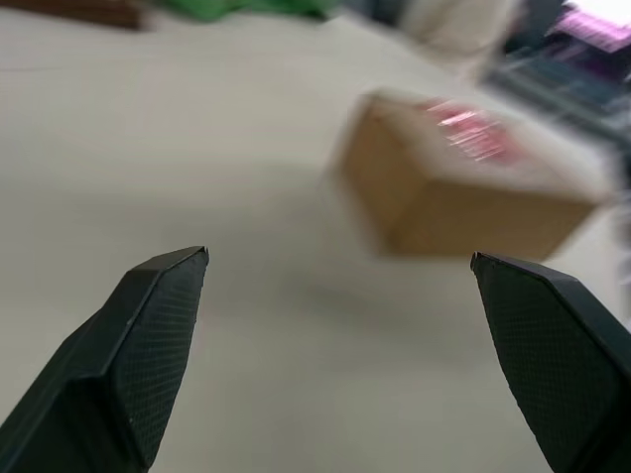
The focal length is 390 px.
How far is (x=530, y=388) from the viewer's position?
73 millimetres

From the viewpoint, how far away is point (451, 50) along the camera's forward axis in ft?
2.607

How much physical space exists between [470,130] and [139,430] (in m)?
0.218

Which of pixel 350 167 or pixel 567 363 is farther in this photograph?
pixel 350 167

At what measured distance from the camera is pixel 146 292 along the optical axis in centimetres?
6.8

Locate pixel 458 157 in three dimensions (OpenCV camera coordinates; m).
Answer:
(0.069, -0.038, 0.189)

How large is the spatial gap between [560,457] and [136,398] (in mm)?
71

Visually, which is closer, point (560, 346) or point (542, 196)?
point (560, 346)

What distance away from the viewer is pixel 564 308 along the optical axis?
0.223ft

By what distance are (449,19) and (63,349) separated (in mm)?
999

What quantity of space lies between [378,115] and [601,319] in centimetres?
16.2

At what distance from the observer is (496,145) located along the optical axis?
0.219 meters

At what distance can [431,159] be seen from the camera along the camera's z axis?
176 mm

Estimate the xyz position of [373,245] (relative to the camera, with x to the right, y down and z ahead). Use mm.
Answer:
(29, 5, 200)

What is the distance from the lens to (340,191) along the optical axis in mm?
227

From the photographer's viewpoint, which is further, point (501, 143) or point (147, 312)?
point (501, 143)

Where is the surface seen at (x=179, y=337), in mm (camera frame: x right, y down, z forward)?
(-28, 21, 80)

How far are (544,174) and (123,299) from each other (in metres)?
0.215

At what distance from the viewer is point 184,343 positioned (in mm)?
83

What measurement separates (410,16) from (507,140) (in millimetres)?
705

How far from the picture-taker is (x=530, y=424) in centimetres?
7.3
